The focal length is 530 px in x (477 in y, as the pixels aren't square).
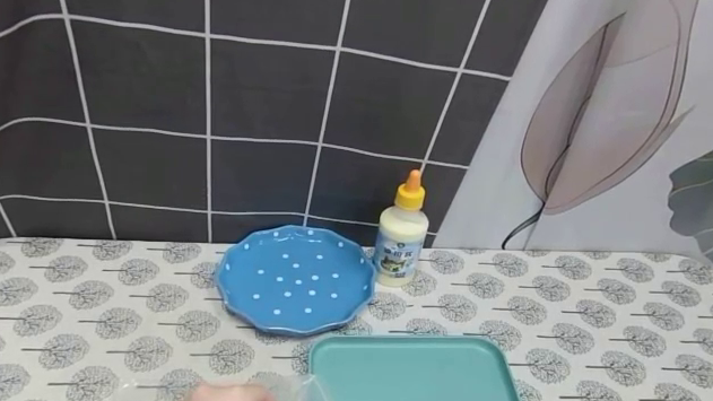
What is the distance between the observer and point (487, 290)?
68.1cm

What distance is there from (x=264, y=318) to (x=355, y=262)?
145mm

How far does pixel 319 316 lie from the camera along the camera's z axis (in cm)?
61.3

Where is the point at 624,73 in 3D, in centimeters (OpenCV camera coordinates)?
(26.9, -14.0, 56.0)

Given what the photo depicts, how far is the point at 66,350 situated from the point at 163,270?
0.497 ft

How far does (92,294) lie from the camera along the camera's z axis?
1.983ft

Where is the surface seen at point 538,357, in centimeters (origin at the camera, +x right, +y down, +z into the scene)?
(20.8, 20.0, 59.8)

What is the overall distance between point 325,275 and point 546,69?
14.13 inches

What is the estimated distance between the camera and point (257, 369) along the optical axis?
0.547m

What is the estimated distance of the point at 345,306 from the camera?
627mm

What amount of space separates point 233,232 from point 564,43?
456 millimetres

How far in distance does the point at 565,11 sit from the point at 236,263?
46.6 centimetres

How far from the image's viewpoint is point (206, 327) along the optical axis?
583mm

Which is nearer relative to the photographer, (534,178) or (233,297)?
(233,297)

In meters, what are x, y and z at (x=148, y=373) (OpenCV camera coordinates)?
(-0.215, 0.199, 0.525)

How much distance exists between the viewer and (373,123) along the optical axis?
605 mm

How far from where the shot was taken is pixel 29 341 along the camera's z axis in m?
0.541

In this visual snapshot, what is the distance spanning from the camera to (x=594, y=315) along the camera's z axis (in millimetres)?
663

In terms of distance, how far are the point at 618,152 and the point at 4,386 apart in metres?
0.717
